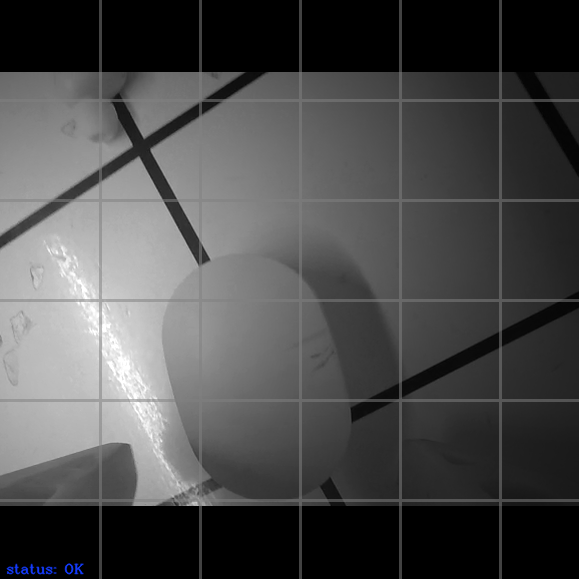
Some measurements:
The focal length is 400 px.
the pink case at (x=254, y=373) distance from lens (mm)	94
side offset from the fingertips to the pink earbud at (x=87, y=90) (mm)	left by 50
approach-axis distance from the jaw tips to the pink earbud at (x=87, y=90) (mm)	59
